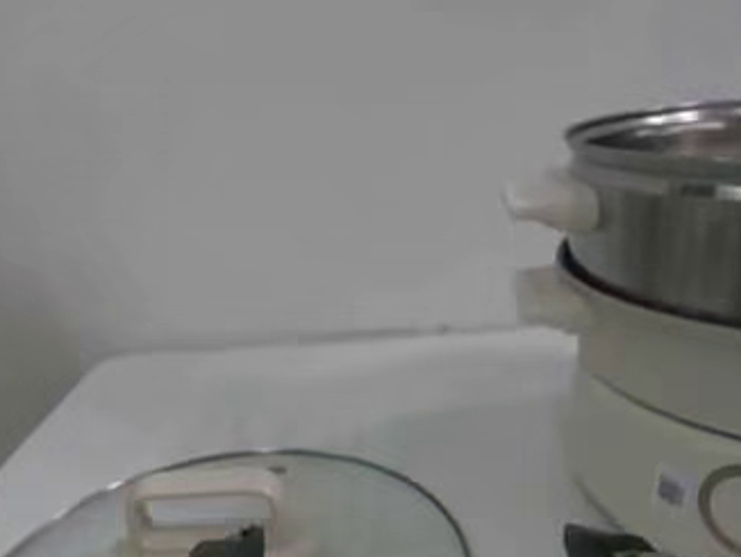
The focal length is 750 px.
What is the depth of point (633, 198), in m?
0.356
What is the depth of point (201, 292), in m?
0.754
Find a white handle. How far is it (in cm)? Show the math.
Position in the image: (555, 201)
Opposite edges: (503, 201), (596, 201)
Span in the image = 596 - 503 = 93 px
Physical span: about 4.8 cm
Distance = focal length * physical span / span in the image = 750 * 4.8 / 93 = 38.7 cm
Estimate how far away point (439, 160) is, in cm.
69.8
